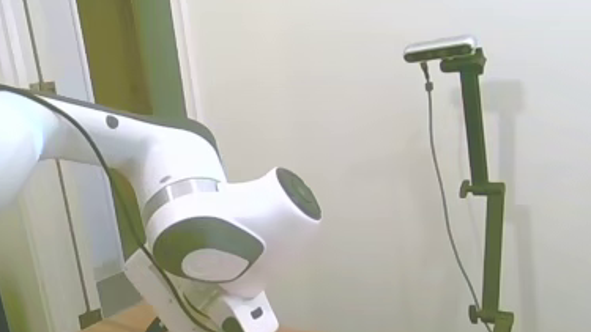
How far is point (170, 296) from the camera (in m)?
0.743
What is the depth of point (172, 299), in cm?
74.3
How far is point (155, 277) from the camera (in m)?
0.750
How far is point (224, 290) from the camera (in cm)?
67.1
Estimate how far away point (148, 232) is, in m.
0.597
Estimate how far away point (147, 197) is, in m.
0.609
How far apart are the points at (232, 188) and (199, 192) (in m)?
0.035
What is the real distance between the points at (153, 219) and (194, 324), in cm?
18.9
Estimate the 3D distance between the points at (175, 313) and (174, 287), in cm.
3.3
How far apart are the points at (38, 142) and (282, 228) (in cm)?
24.4
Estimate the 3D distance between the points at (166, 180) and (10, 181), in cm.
16.9
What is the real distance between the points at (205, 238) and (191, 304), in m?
0.160
